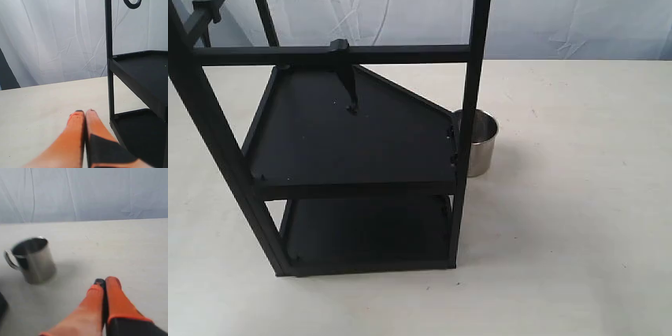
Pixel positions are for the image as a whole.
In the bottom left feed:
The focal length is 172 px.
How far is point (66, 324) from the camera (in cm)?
6.5
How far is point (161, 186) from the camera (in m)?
0.699
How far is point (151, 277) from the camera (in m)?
0.401
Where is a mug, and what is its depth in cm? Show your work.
Pixel: (32, 259)
Endpoints: (22, 241), (42, 283)
Span in pixels = sqrt((42 - 22)**2 + (283 - 241)**2) = 47 px
Physical span ~ 11.5 cm
Depth = focal length * physical span / span in pixels = 172 * 11.5 / 47 = 42.1 cm
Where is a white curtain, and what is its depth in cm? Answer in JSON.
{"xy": [107, 192], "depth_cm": 73.2}
